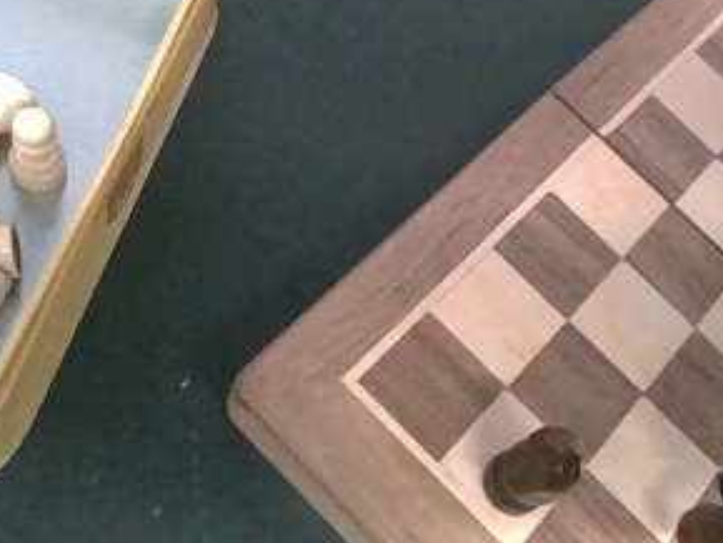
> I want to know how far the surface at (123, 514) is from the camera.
Around 26.5 centimeters.
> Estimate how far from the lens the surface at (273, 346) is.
Around 26.6 centimeters.
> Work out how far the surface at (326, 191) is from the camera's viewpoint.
Around 31.4 centimeters.
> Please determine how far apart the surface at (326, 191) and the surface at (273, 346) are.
Around 6.7 centimeters.
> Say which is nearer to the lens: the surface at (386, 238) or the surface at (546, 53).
The surface at (386, 238).
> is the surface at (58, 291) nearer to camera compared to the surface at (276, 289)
Yep.
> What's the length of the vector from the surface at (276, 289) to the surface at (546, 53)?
Around 13.9 centimeters.
